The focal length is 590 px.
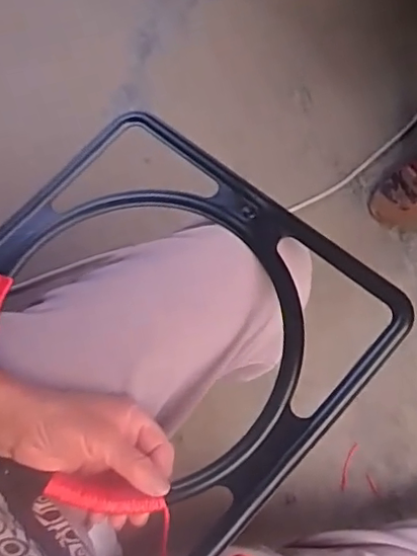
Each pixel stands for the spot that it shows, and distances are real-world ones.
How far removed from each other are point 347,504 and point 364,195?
521 mm

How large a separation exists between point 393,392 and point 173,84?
2.326ft

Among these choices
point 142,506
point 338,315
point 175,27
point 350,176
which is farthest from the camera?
point 175,27

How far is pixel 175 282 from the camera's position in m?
0.495

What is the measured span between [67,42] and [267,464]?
40.65 inches

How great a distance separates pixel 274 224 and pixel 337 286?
32.8 centimetres

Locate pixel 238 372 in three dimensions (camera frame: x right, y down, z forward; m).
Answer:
(0.030, 0.095, 0.584)

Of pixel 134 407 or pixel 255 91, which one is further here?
pixel 255 91

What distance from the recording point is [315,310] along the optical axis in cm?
81.2

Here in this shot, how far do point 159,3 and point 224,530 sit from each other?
3.484ft

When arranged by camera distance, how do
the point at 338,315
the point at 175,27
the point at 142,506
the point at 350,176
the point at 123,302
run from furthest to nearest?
1. the point at 175,27
2. the point at 350,176
3. the point at 338,315
4. the point at 123,302
5. the point at 142,506

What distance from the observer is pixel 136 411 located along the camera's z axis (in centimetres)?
45.3

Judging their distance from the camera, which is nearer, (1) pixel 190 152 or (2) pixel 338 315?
(1) pixel 190 152

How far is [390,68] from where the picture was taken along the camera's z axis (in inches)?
42.69

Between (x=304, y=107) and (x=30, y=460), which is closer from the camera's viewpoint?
(x=30, y=460)

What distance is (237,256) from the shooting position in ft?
1.630

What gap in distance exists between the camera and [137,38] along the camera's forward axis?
118.9 centimetres

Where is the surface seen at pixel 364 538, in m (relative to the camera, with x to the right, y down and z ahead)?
(0.189, 0.314, 0.679)

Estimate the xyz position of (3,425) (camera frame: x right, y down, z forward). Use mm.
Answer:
(-147, 106, 417)

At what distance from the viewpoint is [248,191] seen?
0.511 metres

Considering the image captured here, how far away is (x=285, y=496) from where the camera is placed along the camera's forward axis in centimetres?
87.6

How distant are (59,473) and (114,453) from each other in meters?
0.060

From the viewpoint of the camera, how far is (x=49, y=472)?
0.436 meters
